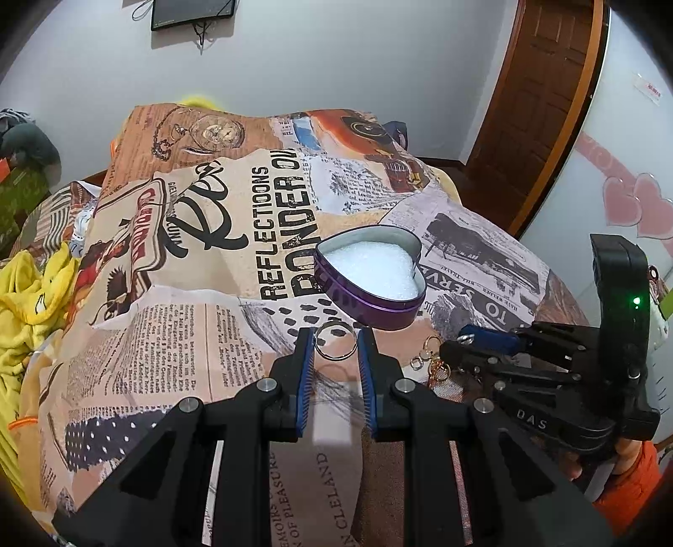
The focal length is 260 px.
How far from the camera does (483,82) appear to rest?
1392mm

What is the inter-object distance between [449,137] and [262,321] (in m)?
2.16

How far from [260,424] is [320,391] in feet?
0.31

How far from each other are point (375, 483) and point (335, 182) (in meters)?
0.34

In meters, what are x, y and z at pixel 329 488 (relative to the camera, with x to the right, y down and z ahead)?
(-0.004, 0.115, 0.101)

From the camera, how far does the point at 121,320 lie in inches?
6.21

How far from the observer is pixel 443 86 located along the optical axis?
53.89 inches

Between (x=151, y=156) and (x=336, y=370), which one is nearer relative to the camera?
(x=336, y=370)

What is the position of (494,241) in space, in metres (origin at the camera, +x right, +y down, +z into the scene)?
(0.219, -0.042, 0.314)

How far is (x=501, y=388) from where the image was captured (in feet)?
0.36

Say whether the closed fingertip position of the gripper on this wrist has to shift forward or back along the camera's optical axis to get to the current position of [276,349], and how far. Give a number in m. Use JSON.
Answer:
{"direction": "forward", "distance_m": 0.039}

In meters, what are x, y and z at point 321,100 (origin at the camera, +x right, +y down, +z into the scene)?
(-0.087, -0.962, 1.232)

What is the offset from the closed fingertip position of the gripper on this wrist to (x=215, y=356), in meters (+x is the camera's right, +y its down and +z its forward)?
(-0.077, 0.019, 0.014)

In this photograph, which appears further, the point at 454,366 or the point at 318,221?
the point at 318,221

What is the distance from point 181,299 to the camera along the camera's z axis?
0.17 m

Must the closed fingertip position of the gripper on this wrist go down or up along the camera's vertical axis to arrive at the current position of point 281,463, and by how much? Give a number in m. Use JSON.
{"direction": "down", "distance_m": 0.066}

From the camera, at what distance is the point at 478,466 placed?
0.05 m

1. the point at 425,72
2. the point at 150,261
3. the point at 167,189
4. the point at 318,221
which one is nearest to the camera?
the point at 150,261

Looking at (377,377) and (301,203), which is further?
(301,203)

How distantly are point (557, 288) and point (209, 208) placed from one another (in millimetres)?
467

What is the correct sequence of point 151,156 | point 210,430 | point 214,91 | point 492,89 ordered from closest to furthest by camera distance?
point 210,430, point 151,156, point 214,91, point 492,89

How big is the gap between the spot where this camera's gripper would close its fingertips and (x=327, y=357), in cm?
5.8

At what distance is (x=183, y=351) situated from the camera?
13.8 centimetres

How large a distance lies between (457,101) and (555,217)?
4.028 feet

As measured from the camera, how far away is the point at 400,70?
47.36 inches

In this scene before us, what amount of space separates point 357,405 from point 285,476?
6.6 cm

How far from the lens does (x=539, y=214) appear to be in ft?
3.11
